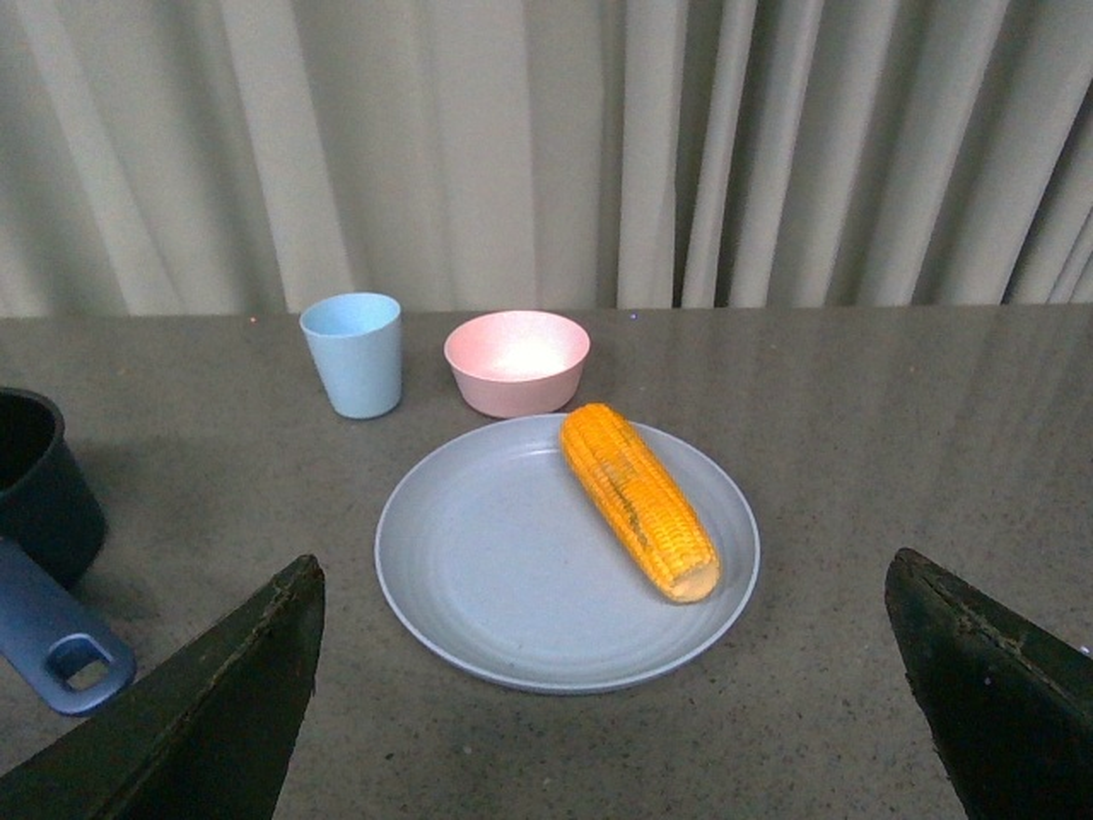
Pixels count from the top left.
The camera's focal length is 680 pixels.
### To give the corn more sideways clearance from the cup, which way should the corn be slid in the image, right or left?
right

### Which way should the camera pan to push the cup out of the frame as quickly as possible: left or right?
right

